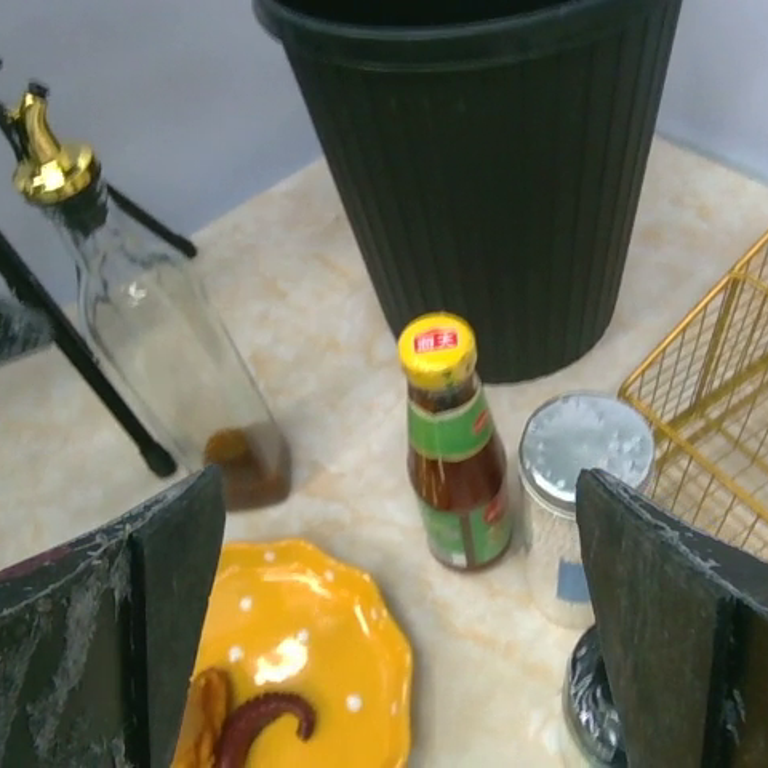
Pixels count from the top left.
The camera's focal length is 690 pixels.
The sideways correction needed to align the end effector with the silver-lidded jar at pixel (589,432) is 3.1 in to the right.
In this image, the yellow plate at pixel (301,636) sits on the gripper's left.
I need to move sideways to line up with the sauce bottle at pixel (458,460), and the move is 0.9 in to the right.
